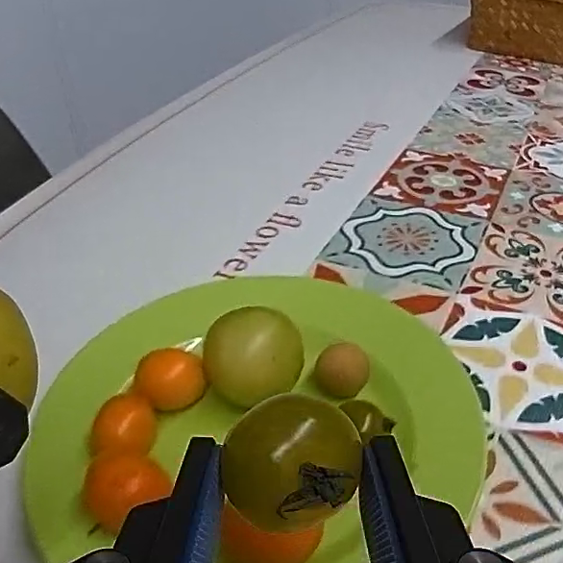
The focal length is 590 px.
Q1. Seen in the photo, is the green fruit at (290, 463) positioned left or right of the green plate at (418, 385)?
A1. left

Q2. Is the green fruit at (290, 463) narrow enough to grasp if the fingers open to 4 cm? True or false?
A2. True.

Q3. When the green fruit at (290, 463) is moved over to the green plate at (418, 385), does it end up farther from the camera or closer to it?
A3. farther

